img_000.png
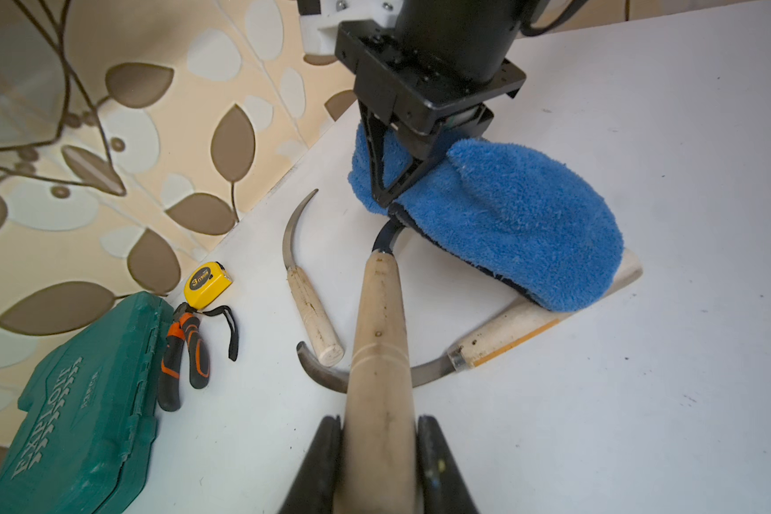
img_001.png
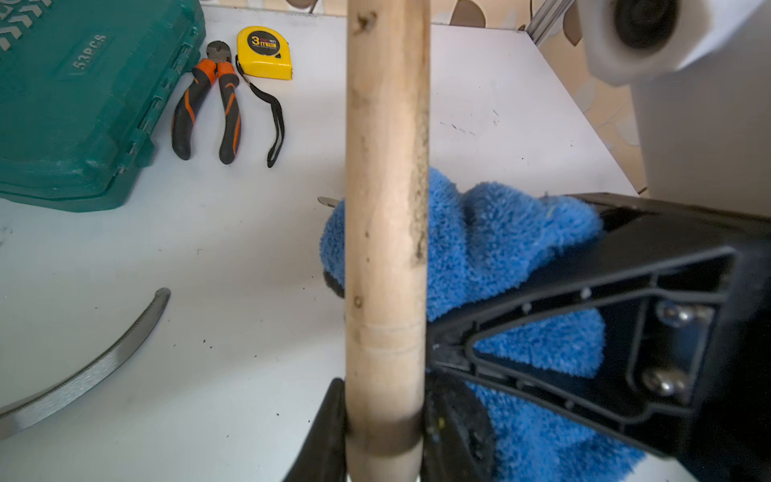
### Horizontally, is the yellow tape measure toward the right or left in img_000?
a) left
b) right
a

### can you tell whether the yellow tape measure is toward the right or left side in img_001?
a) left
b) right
a

